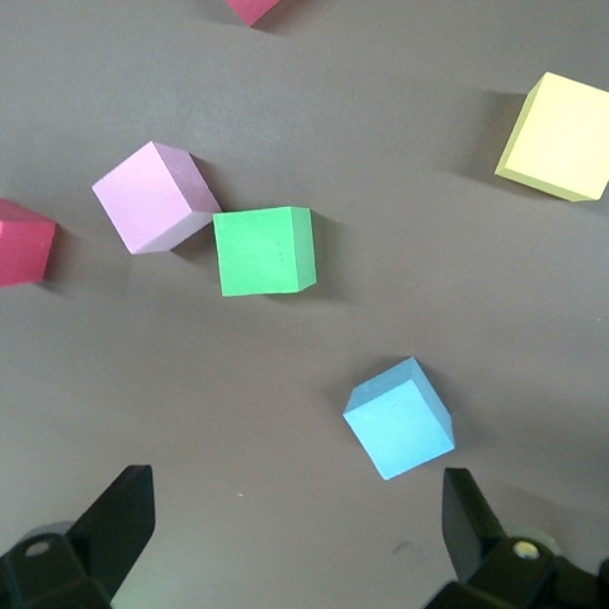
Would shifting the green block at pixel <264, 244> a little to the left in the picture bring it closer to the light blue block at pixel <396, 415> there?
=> No.
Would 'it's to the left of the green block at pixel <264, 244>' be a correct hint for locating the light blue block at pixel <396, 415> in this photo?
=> No.
